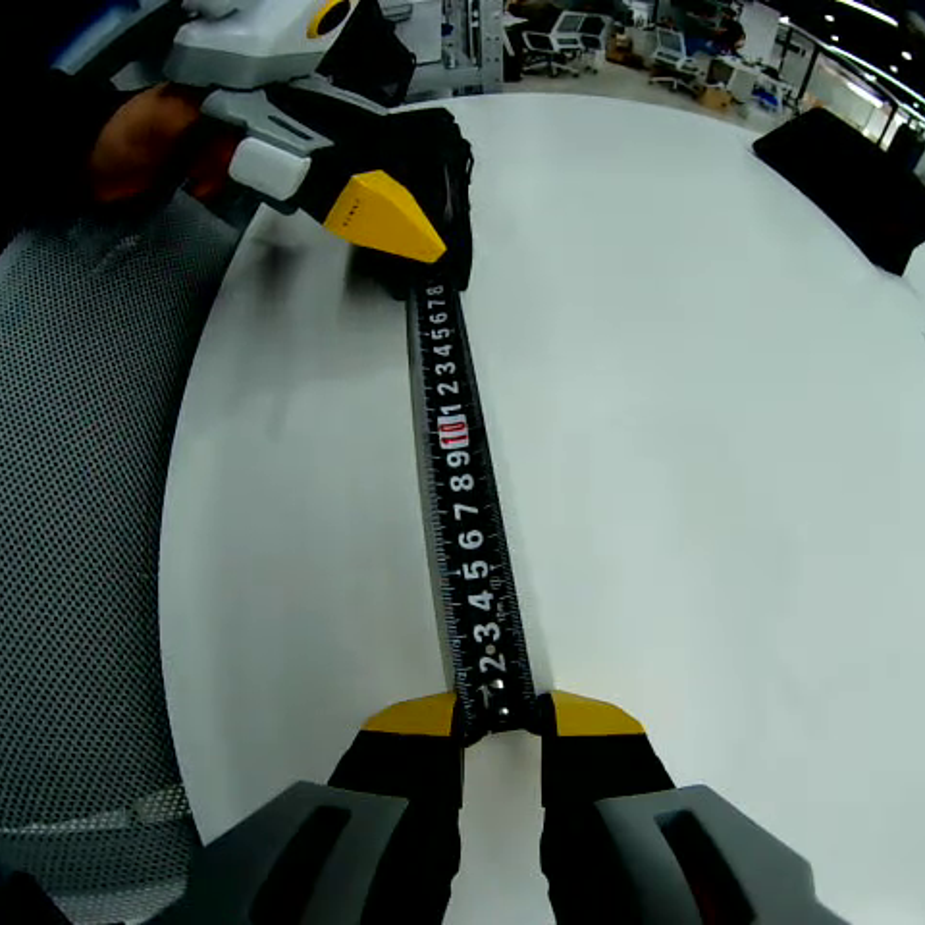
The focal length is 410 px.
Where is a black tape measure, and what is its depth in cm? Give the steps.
Pixel: (471, 569)
Edge pixels: (426, 514), (497, 501)
Size in pixels = √((497 - 426)² + (514 - 501)²) = 72 px
Physical size ≈ 2.3 cm
Distance = focal length · physical size / size in pixels = 410 · 2.3 / 72 = 13.1 cm
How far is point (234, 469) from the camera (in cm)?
15.6
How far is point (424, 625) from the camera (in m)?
0.136
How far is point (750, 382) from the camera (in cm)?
16.9
